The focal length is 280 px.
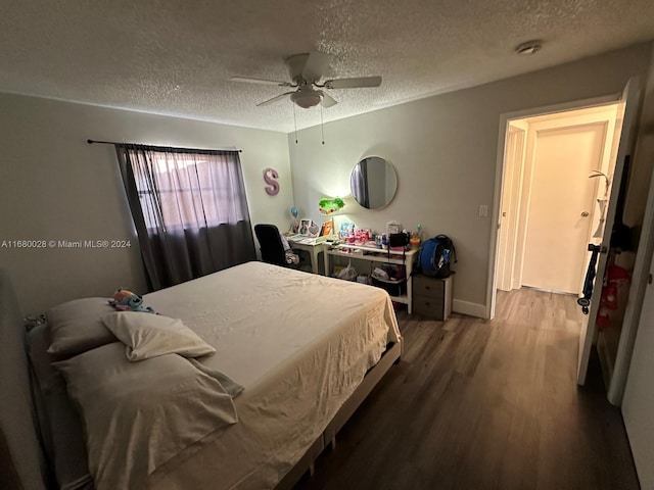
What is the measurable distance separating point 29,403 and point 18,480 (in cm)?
52

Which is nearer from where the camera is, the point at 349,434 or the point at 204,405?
the point at 204,405

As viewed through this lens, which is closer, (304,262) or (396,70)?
(396,70)

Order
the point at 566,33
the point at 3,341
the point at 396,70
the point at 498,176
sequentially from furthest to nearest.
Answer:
the point at 498,176, the point at 396,70, the point at 566,33, the point at 3,341

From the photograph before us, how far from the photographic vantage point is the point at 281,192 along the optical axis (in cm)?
430

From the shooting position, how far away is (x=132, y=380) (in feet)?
3.34

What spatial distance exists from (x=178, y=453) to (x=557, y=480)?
173 centimetres

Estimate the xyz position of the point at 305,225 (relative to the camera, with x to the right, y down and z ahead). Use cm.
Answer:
(-34, -31, 427)

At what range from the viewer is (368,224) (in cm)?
364

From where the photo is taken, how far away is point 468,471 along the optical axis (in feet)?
4.66

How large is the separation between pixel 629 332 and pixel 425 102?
2440mm

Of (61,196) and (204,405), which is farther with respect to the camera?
(61,196)

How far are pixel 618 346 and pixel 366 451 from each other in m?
1.67

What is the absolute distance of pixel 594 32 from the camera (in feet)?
5.45

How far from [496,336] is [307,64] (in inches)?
107

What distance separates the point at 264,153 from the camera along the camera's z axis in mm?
3990

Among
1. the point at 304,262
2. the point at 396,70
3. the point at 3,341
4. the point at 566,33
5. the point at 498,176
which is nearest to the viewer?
the point at 3,341

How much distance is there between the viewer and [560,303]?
3.11 metres

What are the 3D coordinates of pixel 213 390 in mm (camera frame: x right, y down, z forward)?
(-446, 571, 1089)

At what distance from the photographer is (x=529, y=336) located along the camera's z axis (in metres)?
2.53

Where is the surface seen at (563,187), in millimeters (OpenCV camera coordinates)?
(2699, -659, 3170)

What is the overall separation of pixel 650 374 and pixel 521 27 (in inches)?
75.7

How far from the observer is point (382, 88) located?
99.3 inches
